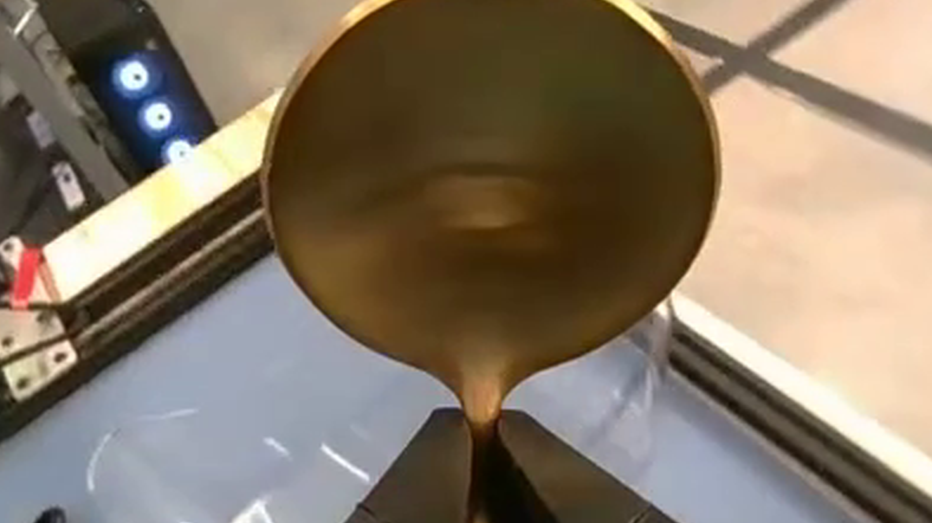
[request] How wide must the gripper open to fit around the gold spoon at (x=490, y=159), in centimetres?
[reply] 5.8 centimetres.
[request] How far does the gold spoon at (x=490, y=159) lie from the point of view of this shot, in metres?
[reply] 0.109 metres.
